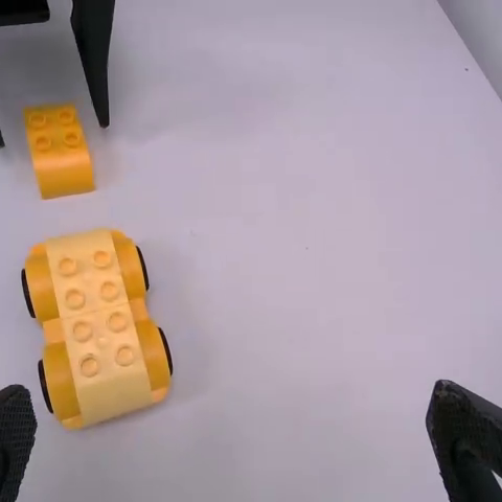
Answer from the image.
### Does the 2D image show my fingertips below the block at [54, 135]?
Yes.

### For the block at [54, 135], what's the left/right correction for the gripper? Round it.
10 centimetres left.

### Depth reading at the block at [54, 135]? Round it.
24 centimetres.

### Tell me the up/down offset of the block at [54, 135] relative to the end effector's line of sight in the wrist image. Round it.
3 centimetres up.

